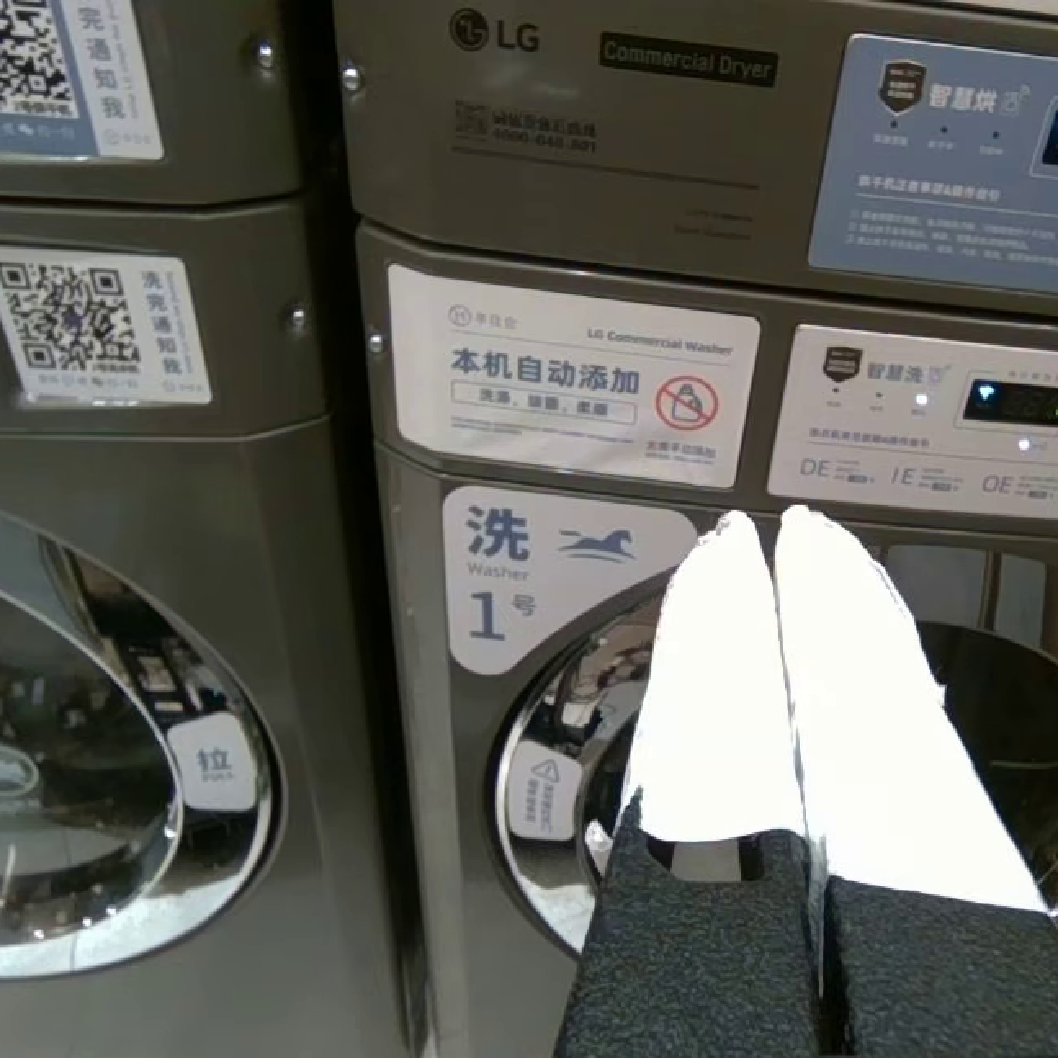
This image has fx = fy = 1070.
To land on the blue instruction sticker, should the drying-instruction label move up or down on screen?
Up.
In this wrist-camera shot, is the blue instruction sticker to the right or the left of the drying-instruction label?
Left.
